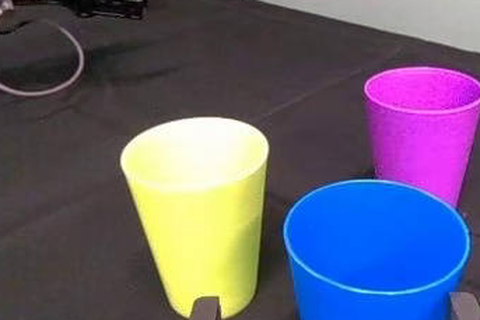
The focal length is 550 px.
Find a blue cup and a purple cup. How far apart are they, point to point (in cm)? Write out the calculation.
Blue cup: pixel (379, 250), depth ≈ 22.7 cm
Purple cup: pixel (435, 155), depth ≈ 28.2 cm
Offset across the image ≈ 5.3 cm
Depth offset = 28.2 - 22.7 = 5.5 cm
Total distance = sqrt(offset across the image^2 + depth offset^2) = sqrt(5.3^2 + 5.5^2) = 7.6 cm
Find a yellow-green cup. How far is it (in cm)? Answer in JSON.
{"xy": [196, 171], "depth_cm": 27.3}
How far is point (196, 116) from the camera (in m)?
0.457
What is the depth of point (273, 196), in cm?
35.3
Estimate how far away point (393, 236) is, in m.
0.222
